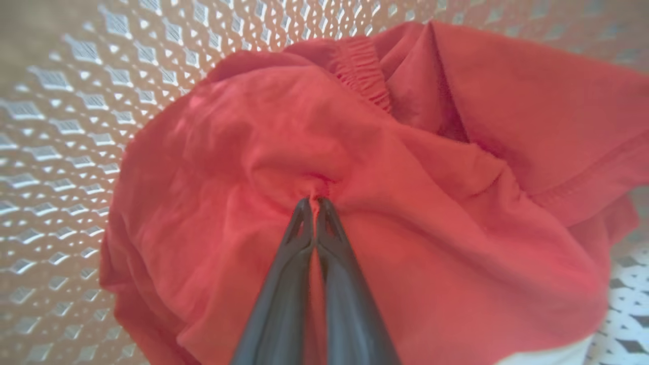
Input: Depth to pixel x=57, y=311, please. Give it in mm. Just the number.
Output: 114
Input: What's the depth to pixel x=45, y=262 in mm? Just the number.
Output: 111
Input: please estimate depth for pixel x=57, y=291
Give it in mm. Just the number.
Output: 115
